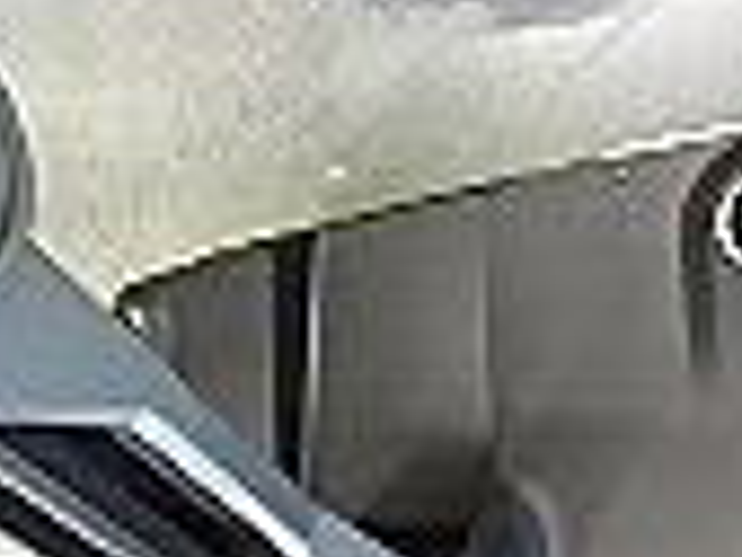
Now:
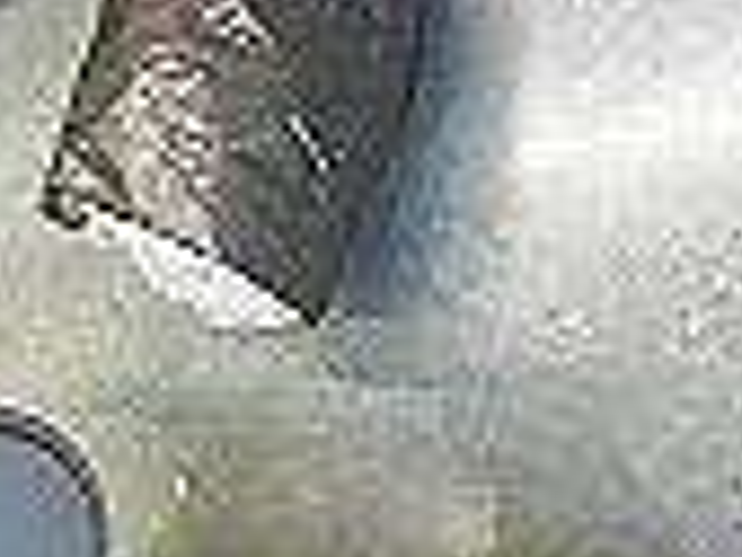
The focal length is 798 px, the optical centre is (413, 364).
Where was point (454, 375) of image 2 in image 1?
[604, 4]
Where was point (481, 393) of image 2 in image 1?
[631, 14]
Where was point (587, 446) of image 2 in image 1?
[734, 38]
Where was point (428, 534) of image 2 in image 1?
[582, 152]
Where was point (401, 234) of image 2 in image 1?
out of view
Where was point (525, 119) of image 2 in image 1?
out of view
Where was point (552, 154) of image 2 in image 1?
out of view
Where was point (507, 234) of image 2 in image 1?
out of view
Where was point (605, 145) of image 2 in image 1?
out of view
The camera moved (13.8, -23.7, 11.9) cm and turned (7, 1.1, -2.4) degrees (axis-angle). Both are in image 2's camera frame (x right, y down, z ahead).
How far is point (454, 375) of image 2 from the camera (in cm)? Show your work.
In image 1: (604, 4)
Lens distortion: small
With the camera's turn undone = (604, 4) rotated by (-7, -1.1, 2.4) degrees = (592, 124)
Parallax in y = 124 − 375 = -251 px
Pixels from centre = 124 − 364 = -240 px
Depth = (focal length × move down − pixels from centre × move ahead) ÷ parallax = (798 × (-23.7) − (-240) × 11.9) ÷ (-251) = (-18912.6 − (-2856)) ÷ (-251) = -16056.6 ÷ (-251) = 64.0 cm
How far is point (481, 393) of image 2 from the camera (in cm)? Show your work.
In image 1: (631, 14)
Lens distortion: small
With the camera's turn undone = (631, 14) rotated by (-7, -1.1, 2.4) degrees = (617, 135)
Parallax in y = 135 − 393 = -258 px
Pixels from centre = 135 − 364 = -229 px
Depth = (focal length × move down − pixels from centre × move ahead) ÷ parallax = (798 × (-23.7) − (-229) × 11.9) ÷ (-258) = (-18912.6 − (-2725.1)) ÷ (-258) = -16187.5 ÷ (-258) = 62.7 cm
